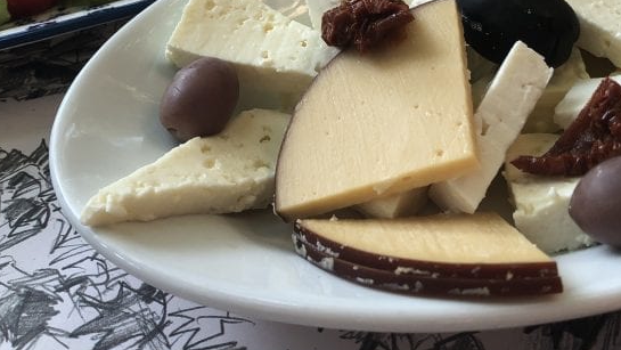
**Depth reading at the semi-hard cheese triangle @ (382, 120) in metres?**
Approx. 0.45 m.

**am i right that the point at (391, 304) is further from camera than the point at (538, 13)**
No.

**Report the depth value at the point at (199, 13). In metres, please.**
Approx. 0.50 m.

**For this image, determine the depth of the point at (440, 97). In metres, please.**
Approx. 0.45 m.

